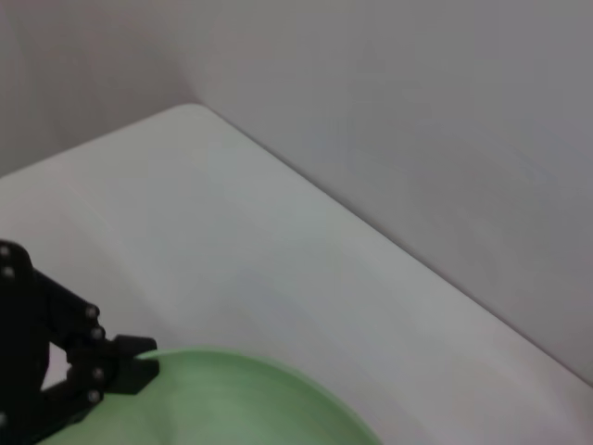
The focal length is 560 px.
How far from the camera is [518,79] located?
0.37 meters

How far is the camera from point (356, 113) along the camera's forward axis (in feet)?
1.68

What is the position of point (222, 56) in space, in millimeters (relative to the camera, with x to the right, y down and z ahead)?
(-89, -187, 630)

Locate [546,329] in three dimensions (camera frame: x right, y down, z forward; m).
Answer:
(0.196, 0.085, 0.456)

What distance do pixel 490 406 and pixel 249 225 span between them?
10.97 inches

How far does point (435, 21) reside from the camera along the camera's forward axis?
39.5 cm

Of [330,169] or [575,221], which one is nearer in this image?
[575,221]

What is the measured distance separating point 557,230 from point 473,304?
0.377 feet

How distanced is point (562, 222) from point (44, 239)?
466mm

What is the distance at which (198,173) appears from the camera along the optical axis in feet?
2.08

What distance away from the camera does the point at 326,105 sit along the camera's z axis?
0.54m

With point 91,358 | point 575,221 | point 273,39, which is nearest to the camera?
point 91,358

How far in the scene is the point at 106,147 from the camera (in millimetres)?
671

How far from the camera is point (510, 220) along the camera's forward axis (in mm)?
435

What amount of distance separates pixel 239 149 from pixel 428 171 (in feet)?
0.87

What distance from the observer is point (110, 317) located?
0.49m

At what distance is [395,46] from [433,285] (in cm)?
21.2

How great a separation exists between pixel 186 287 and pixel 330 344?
0.469 feet

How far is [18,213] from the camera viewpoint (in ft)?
1.92

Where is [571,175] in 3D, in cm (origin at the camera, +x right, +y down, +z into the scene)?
(17.9, -3.2, 37.8)

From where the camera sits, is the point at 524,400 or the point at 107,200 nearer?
the point at 524,400

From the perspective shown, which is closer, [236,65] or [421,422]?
[421,422]

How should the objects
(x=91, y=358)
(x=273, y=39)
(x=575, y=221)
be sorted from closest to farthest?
1. (x=91, y=358)
2. (x=575, y=221)
3. (x=273, y=39)
